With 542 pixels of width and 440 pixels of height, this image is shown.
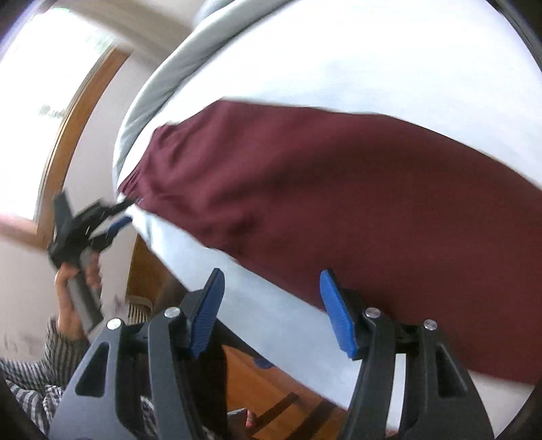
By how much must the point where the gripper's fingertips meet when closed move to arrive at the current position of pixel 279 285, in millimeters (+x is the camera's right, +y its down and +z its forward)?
(6, 21, 59)

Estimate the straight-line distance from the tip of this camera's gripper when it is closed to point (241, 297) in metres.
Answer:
0.104

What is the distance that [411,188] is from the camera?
0.135 m

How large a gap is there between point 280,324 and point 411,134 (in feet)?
0.701

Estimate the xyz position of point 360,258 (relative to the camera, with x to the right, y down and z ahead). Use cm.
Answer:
(6.8, 2.7, 14.8)

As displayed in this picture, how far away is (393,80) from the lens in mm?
165

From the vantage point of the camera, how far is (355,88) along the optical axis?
0.192 m

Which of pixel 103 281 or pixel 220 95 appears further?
pixel 103 281

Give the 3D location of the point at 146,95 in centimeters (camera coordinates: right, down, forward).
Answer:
(-42.9, -44.0, 51.3)

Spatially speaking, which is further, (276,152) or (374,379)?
(276,152)

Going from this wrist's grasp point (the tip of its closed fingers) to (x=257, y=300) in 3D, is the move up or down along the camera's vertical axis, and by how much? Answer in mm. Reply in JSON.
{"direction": "down", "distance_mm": 42}

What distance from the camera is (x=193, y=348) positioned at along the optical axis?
0.199 ft

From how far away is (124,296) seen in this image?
1175 millimetres

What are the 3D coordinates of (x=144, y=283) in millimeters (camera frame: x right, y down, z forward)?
(-914, 429, 1251)

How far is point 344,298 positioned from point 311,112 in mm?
196

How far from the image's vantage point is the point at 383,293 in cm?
13.2

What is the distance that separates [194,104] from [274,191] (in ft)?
1.282

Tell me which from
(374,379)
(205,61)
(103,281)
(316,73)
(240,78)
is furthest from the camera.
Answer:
(103,281)

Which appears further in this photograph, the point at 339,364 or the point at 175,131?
the point at 175,131

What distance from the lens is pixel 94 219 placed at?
0.717ft

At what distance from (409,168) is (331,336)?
15.5 cm

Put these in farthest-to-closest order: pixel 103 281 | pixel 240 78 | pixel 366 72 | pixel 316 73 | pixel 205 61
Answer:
pixel 103 281, pixel 205 61, pixel 240 78, pixel 316 73, pixel 366 72

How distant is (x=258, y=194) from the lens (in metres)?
0.208

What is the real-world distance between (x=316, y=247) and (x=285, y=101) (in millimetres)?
203

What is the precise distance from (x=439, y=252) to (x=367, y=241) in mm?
59

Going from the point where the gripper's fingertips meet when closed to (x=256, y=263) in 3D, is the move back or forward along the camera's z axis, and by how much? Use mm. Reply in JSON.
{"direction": "forward", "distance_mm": 75}

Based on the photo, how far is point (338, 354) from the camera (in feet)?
0.469
